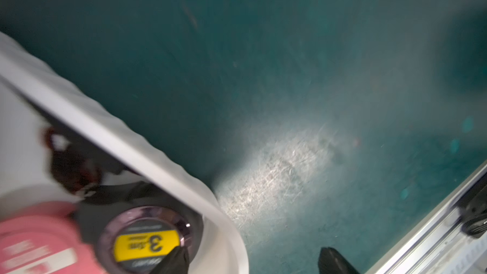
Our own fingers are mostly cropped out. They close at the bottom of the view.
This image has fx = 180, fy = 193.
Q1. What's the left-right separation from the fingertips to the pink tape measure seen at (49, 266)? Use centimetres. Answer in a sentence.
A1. Centering the tool tip on the pink tape measure seen at (49, 266) calls for a sideways translation of 12.3 centimetres to the left.

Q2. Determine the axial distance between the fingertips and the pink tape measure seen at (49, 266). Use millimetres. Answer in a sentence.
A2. Measured along the approach axis, the fingertips are short of the pink tape measure seen at (49, 266) by 7 millimetres.

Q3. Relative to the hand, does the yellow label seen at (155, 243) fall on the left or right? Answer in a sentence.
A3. To bring the tool in line with the yellow label seen at (155, 243), nudge it left.

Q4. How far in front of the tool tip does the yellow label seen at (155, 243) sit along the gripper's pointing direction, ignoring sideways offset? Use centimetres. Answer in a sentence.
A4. Looking down the gripper's axis, the fingertips are behind the yellow label seen at (155, 243) by 1.2 centimetres.

